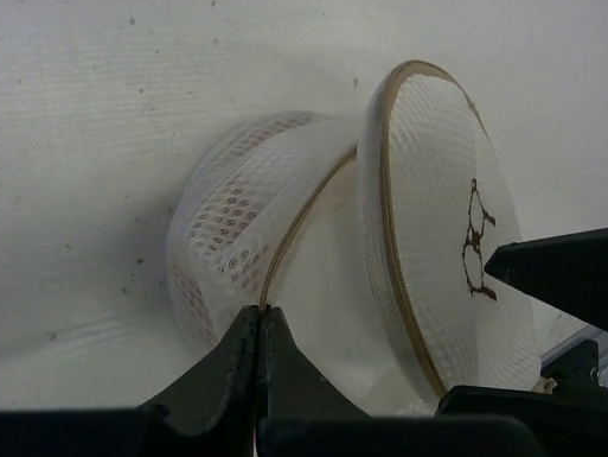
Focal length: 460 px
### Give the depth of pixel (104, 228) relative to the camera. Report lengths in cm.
~20.9 cm

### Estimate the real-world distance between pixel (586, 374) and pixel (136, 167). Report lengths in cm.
~51.3 cm

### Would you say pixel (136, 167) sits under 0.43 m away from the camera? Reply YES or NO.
YES

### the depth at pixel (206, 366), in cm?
~9.5 cm

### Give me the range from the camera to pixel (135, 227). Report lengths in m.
~0.217 m

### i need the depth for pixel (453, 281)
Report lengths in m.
~0.176 m

